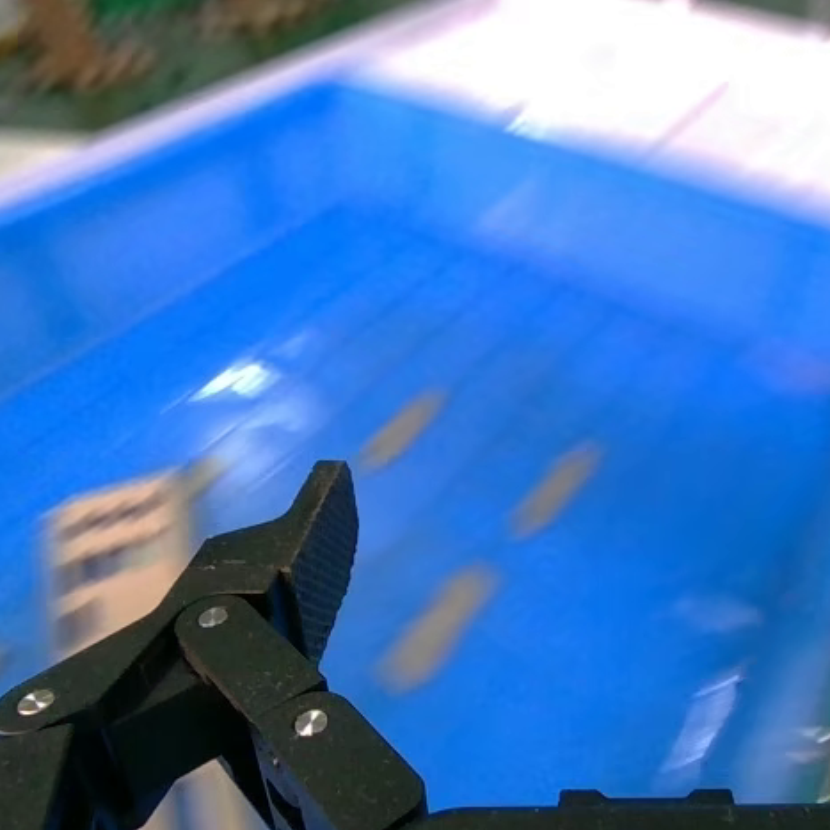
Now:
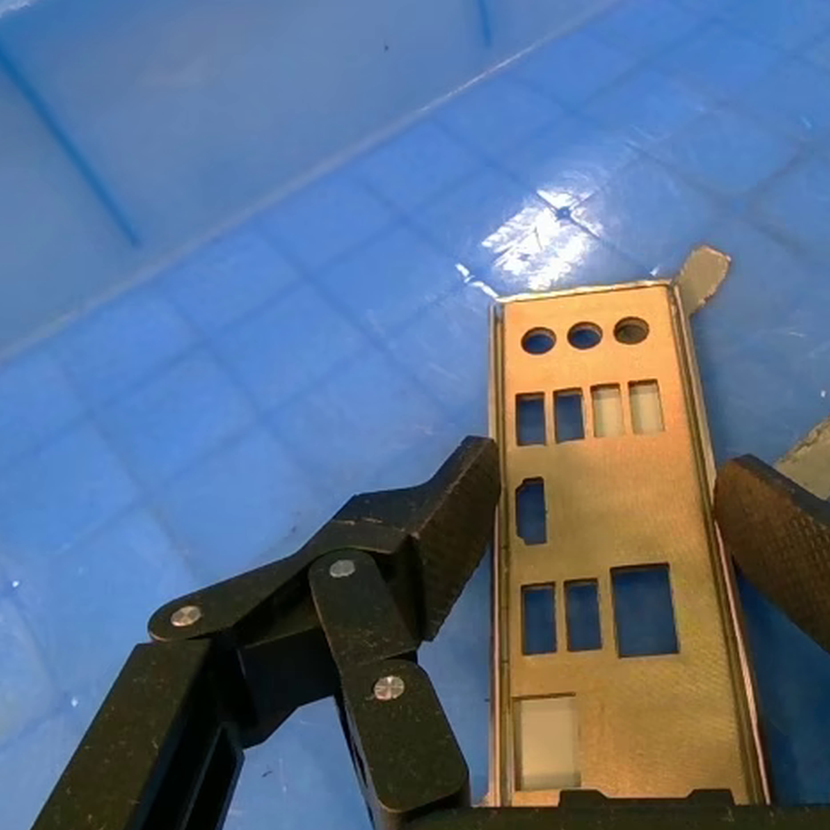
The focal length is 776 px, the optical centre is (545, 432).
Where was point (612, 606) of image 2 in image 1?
hidden
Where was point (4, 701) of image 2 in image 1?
out of view
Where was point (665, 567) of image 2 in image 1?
hidden
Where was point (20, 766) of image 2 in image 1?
out of view
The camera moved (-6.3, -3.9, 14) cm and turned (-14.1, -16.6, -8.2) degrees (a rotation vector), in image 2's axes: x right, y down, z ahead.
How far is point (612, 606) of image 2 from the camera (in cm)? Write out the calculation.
Match in image 1: hidden, so can't triangulate
Depth ≈ 15.4 cm
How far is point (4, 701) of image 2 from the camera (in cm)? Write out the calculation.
Match in image 1: out of view, so can't triangulate
Depth ≈ 15.5 cm
